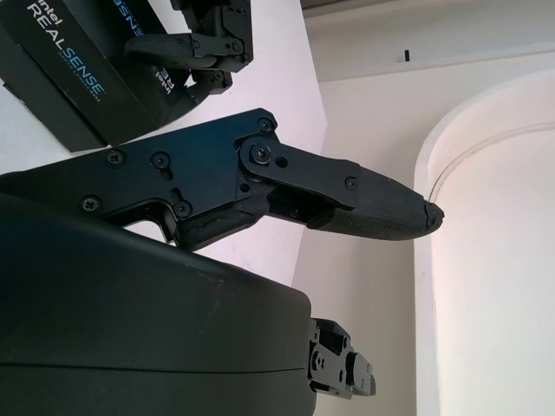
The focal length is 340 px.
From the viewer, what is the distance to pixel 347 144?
3.973 feet

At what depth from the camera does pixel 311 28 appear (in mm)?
1635

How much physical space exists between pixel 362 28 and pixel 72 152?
5.077 ft

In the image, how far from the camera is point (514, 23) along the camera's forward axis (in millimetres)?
1210

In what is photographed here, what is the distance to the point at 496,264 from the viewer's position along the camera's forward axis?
85.9 cm

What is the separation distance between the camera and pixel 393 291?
88.9 cm

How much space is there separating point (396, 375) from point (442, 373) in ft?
0.33

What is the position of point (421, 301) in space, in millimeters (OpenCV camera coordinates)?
(300, 202, 742)

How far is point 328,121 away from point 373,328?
2.520ft

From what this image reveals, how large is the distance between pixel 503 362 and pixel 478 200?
43.9 centimetres

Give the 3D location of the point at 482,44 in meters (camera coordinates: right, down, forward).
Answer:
(0.713, -0.593, 1.217)

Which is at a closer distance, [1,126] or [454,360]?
[1,126]

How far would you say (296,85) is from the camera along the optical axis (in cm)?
72.3

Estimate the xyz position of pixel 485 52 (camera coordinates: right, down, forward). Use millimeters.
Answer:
(706, -552, 1189)

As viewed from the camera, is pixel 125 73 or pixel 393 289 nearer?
pixel 125 73

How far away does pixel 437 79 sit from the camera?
1223mm

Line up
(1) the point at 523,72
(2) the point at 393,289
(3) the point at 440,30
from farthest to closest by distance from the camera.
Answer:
(3) the point at 440,30 > (1) the point at 523,72 > (2) the point at 393,289

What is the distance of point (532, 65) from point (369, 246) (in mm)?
820

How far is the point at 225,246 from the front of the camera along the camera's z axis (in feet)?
1.51

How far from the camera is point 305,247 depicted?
1.02 meters

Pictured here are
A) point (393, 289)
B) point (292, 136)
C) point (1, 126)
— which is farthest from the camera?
point (393, 289)

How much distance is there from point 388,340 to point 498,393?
239 mm

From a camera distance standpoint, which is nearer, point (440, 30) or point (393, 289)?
point (393, 289)
